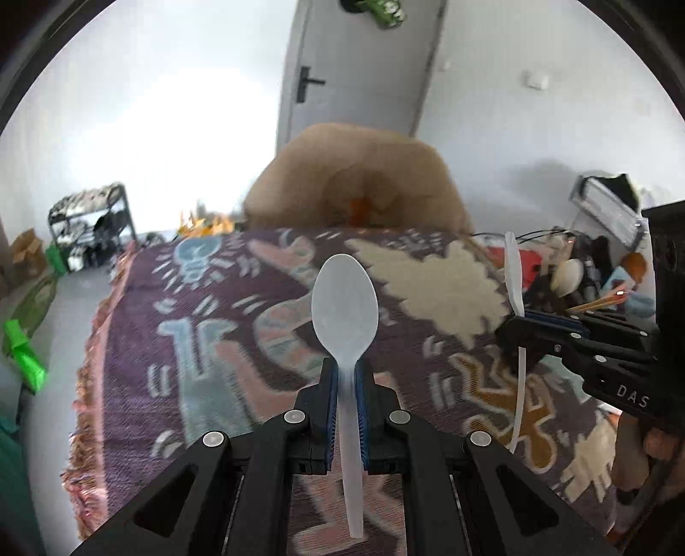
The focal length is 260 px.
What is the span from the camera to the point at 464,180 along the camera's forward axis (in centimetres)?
116.4

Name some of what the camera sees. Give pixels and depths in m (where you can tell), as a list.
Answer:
- tan cushion (355, 180): 0.618 m
- dark rack (93, 222)
- wooden spoon (565, 277): 0.248 m
- patterned blanket (205, 350): 0.254 m
- grey door (355, 63)
- white plastic spoon (344, 299): 0.135 m

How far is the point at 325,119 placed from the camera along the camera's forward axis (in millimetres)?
1302

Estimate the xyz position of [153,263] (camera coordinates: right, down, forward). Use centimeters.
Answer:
(-29.7, -5.3, 32.8)

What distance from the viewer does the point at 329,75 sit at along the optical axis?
109.8 cm

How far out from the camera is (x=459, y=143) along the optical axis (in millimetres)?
1134

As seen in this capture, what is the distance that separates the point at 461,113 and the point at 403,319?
4.449ft

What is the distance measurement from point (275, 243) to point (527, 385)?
1.438 feet

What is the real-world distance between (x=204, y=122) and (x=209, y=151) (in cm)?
19.0

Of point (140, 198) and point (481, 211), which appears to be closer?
point (481, 211)

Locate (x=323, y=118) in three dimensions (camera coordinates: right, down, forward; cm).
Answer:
(-12.5, -106.0, 129.4)

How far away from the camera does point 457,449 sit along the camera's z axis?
66 mm

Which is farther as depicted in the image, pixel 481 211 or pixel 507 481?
pixel 481 211

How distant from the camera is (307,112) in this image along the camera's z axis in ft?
4.064

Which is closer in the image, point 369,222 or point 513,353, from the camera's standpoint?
point 513,353

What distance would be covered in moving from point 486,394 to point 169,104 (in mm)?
1768

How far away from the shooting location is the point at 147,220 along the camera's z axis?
1.364m

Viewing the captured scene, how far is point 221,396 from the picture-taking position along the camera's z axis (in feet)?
0.727
